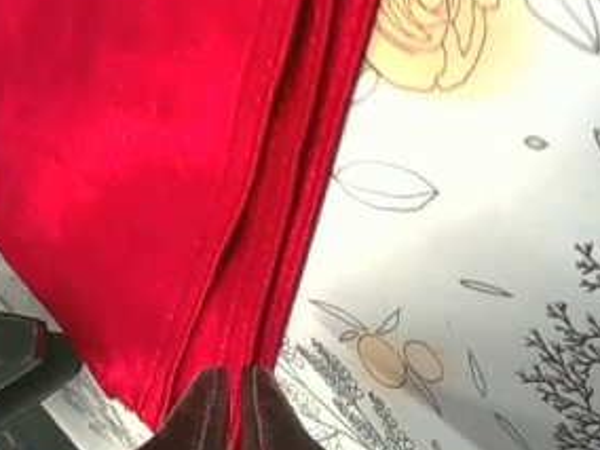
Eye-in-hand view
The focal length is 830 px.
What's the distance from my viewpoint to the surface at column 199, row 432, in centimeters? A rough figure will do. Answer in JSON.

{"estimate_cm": 11}

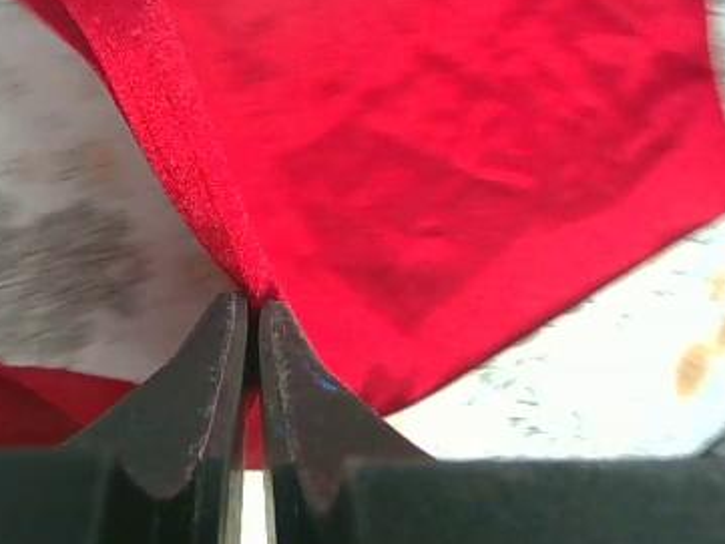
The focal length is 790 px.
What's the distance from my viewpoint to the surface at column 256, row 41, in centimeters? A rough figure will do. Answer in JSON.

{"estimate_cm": 28}

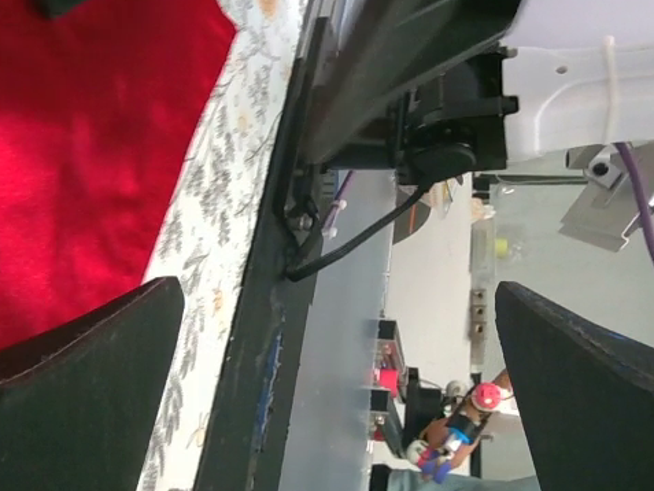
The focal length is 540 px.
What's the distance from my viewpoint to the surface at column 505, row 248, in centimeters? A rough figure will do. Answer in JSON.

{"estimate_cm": 275}

